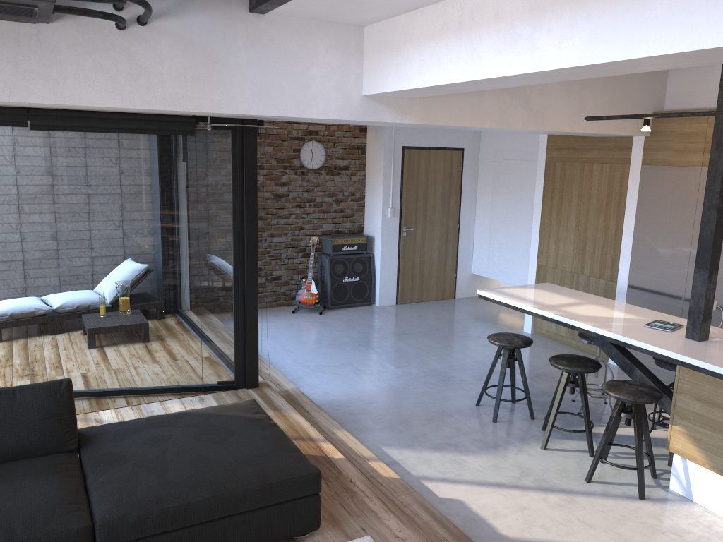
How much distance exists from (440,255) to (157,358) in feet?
16.1

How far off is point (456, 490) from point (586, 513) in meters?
0.76

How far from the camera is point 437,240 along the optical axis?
8.69 m

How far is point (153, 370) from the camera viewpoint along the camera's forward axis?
476cm

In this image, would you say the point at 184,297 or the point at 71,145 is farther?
the point at 184,297

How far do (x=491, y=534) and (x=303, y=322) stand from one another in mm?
4440

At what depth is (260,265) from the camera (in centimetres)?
803

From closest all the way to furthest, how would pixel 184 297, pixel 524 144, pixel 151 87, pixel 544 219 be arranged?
pixel 151 87 → pixel 184 297 → pixel 544 219 → pixel 524 144

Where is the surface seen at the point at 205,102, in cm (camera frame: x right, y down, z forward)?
(-96, -109, 383)

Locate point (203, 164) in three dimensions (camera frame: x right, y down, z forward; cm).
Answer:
(-114, -84, 452)

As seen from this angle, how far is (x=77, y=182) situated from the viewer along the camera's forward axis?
4384 millimetres

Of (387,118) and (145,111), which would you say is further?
(387,118)

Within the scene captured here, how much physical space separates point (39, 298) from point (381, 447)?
2669 mm

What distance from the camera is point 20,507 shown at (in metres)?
2.55

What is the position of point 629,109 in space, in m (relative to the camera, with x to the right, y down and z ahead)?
(2.39, -1.52, 5.58)

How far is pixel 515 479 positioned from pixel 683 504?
0.99 meters

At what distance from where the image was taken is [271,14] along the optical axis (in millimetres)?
3920

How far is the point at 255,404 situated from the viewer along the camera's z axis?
3716 millimetres

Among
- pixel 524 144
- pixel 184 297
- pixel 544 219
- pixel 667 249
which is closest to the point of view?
pixel 184 297

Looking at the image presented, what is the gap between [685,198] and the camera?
5.51m

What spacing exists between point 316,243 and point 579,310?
13.9ft

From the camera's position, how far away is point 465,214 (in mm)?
8852
